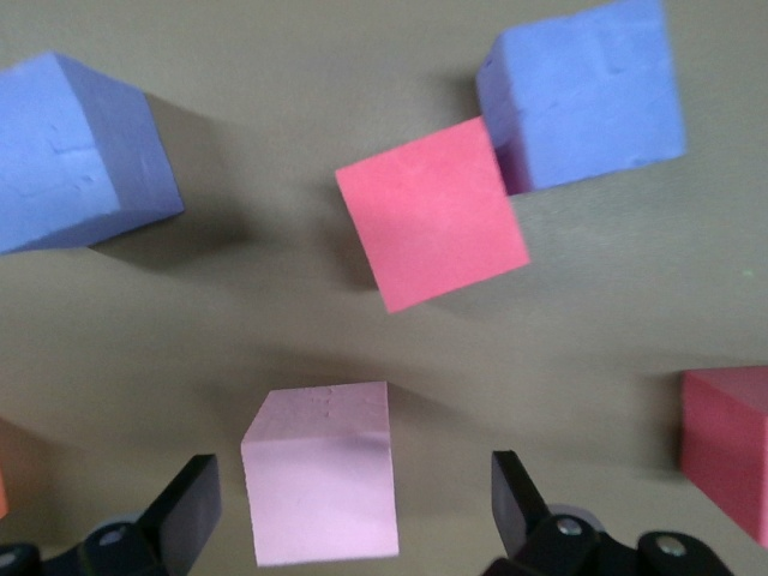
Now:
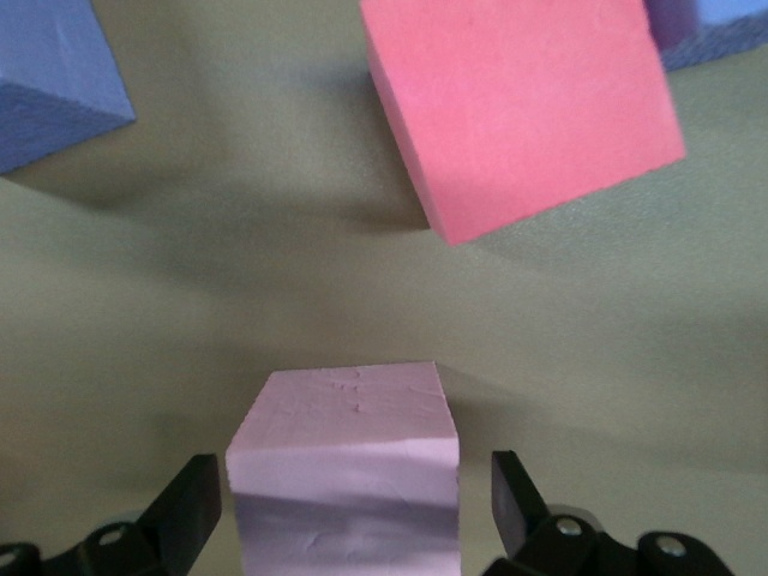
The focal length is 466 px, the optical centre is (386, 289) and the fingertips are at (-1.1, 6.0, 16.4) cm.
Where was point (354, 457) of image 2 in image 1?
[322, 445]
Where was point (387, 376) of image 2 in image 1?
[350, 392]
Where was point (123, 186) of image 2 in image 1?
[172, 255]
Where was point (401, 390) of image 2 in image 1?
[358, 402]
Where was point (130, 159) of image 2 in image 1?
[178, 237]
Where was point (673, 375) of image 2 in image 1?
[565, 394]
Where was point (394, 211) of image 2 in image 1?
[363, 277]
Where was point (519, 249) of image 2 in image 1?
[450, 304]
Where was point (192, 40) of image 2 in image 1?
[226, 159]
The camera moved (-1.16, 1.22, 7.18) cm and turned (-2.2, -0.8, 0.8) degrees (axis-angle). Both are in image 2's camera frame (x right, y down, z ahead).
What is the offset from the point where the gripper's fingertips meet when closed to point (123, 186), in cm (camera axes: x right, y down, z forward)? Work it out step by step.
Same point in image 1: (172, 255)
Lens distortion: small
Corrected for the turn = (172, 255) rotated by (2.2, 0.8, -0.8) degrees = (179, 240)
Shift in x = 179 - 123 = 56 px
Pixels from centre = 179 - 386 = -207 px
Depth = (focal length * move right - pixels from centre * move ahead) / shift = (466 * (-1.16) - (-207) * 7.18) / 56 = (-540.56 - (-1486.26)) / 56 = 945.7 / 56 = 16.9 cm
Right of the camera ~ -9.7 cm
Down from the camera ~ -3.8 cm
Offset = (right, down, depth) - fingertips = (-9.7, -3.8, 16.9) - (-1.1, 6.0, 16.4) = (-8.6, -9.8, 0.5) cm
Would the fingertips close on that exact spot? no
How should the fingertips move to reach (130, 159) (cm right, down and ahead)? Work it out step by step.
Same point in image 1: (178, 237)
Lens distortion: small
Corrected for the turn = (178, 237) rotated by (2.2, 0.8, -0.8) degrees = (184, 222)
Shift in y = 222 - 159 = 63 px
Pixels from centre = 222 - 289 = -67 px
Depth = (focal length * move down - pixels from centre * move ahead) / shift = (466 * 1.22 - (-67) * 7.18) / 63 = (568.52 - (-481.06)) / 63 = 1049.58 / 63 = 16.7 cm
Right of the camera = (x - centre x) * depth / focal length = (130 - 386) * 16.7 / 466 = -9.2 cm
Down from the camera = (y - centre y) * depth / focal length = (159 - 289) * 16.7 / 466 = -4.7 cm
Offset = (right, down, depth) - fingertips = (-9.2, -4.7, 16.7) - (-1.1, 6.0, 16.4) = (-8.1, -10.7, 0.3) cm
Would the fingertips close on that exact spot? no
